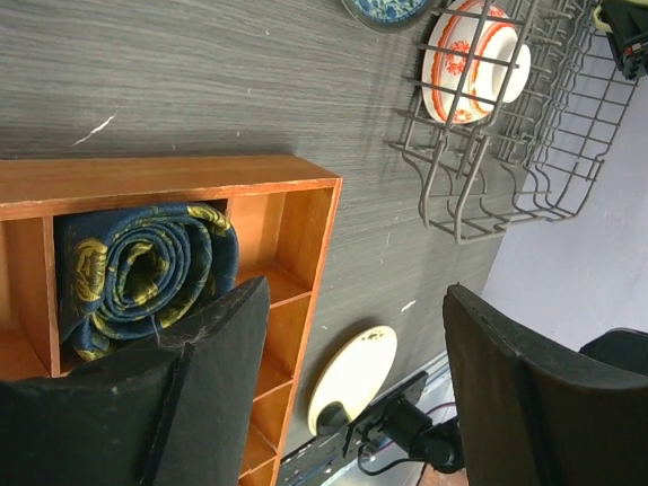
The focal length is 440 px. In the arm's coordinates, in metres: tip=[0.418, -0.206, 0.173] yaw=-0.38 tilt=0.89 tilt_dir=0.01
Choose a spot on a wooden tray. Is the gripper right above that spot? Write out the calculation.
Wooden tray: at (282, 226)
Going straight down, the gripper lands at: (170, 178)
Gap right in the picture: about 0.090 m
Gap up in the picture: about -0.083 m
Picture right, in the arm's axes = (cos(yaw), sin(yaw)) = (cos(-0.38), sin(-0.38)) = (0.929, -0.371)
Picture up, in the arm's axes = (-sin(yaw), cos(yaw)) = (0.371, 0.929)
Move = gap right * picture right + gap up * picture up = 0.090 * (0.929, -0.371) + (-0.083) * (0.371, 0.929) = (0.053, -0.110) m
Target = tip + move = (0.418, -0.206) + (0.053, -0.110) = (0.471, -0.316) m
Length of the move = sqrt(0.053^2 + (-0.110)^2) = 0.122 m
Lined up (within 0.02 m)? 0.122 >= 0.02, so no
